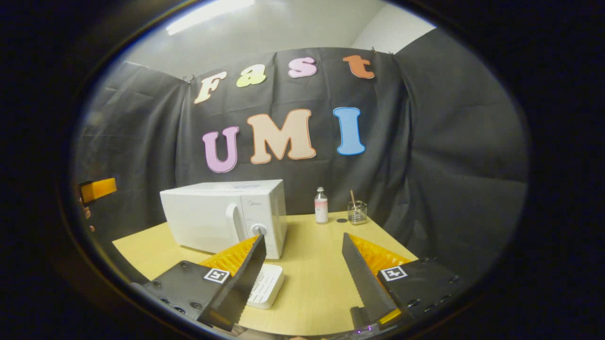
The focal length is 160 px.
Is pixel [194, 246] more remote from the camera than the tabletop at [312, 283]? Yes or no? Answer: yes
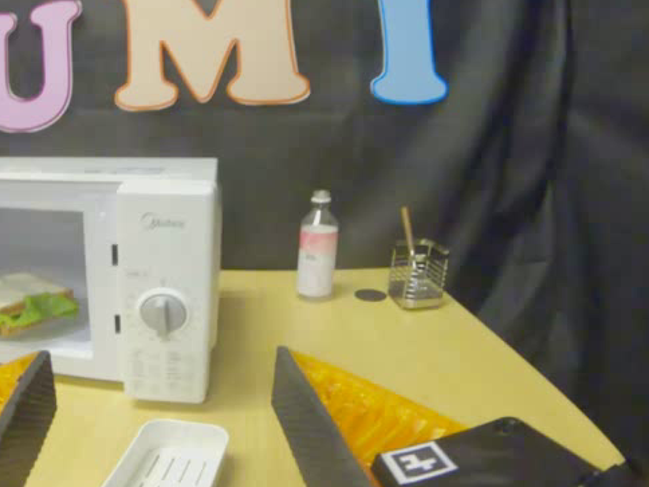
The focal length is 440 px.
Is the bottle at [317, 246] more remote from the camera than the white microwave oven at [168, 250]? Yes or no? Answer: yes
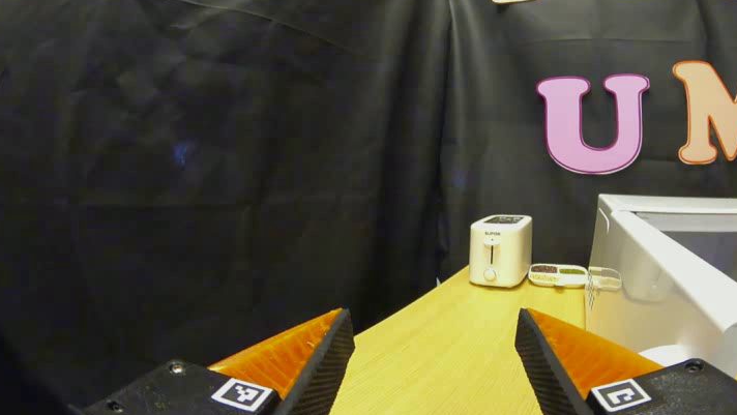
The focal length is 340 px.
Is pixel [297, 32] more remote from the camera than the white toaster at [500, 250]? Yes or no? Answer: no
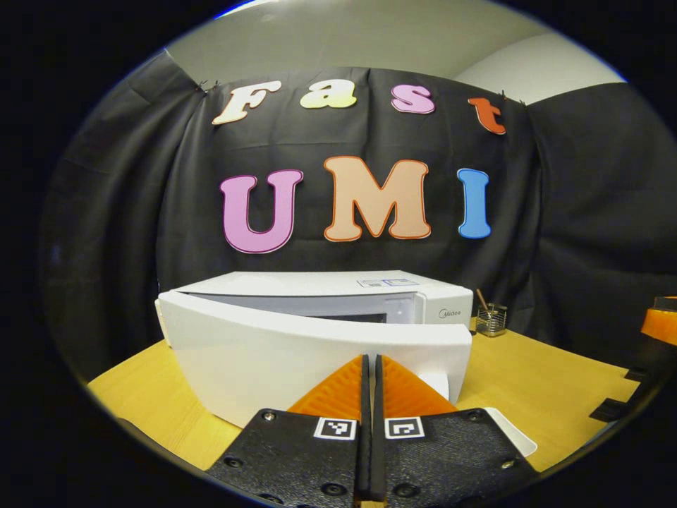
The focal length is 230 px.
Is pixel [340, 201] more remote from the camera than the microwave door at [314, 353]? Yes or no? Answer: yes
